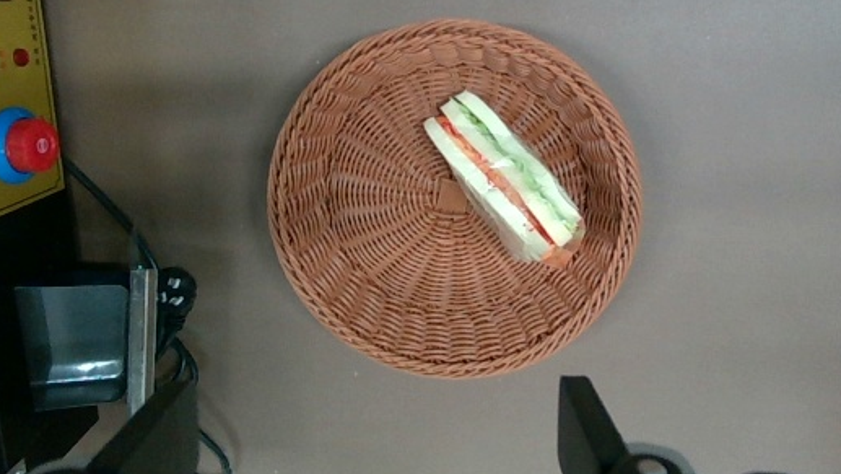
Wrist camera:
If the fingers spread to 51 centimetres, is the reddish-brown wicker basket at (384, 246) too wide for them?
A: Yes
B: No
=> B
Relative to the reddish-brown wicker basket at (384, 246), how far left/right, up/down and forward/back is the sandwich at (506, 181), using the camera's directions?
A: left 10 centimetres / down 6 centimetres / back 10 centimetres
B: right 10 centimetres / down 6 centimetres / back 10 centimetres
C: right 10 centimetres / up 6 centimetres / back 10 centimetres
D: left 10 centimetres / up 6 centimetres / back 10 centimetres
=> C
